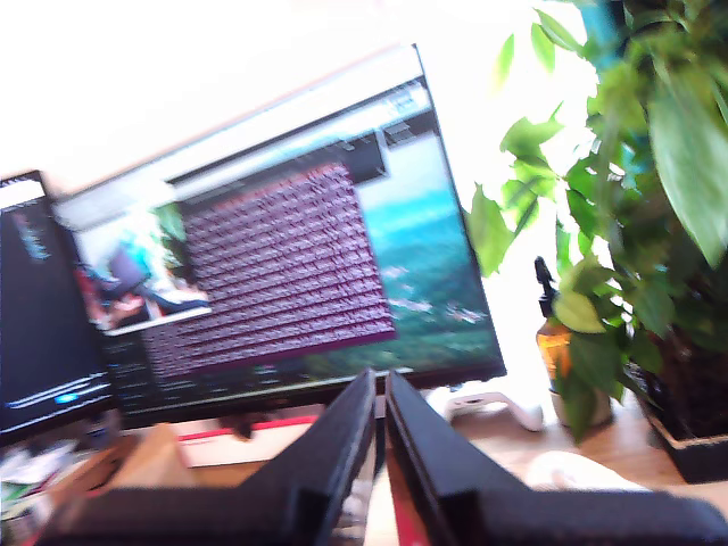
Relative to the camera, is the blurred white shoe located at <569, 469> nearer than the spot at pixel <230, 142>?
Yes.
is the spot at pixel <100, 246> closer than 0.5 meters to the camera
No.
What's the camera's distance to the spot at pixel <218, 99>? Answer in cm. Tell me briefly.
The distance between the lens and the spot at pixel <218, 99> is 61 centimeters.
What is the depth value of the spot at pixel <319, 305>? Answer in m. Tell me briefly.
The range from the camera to the spot at pixel <319, 305> is 0.56 meters.
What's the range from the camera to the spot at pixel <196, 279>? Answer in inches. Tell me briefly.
The spot at pixel <196, 279> lies at roughly 25 inches from the camera.
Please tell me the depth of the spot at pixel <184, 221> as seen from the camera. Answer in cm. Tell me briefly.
Looking through the camera, the spot at pixel <184, 221> is about 61 centimeters away.
